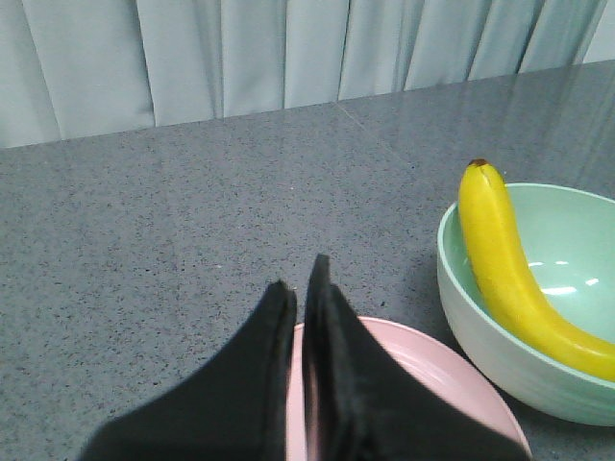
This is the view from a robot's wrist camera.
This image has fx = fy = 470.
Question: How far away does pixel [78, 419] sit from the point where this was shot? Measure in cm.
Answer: ~31.6 cm

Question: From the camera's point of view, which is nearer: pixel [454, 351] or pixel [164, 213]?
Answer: pixel [454, 351]

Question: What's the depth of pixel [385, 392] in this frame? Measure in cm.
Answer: ~6.8 cm

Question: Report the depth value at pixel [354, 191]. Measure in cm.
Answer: ~54.9 cm

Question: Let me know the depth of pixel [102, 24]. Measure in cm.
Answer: ~54.2 cm

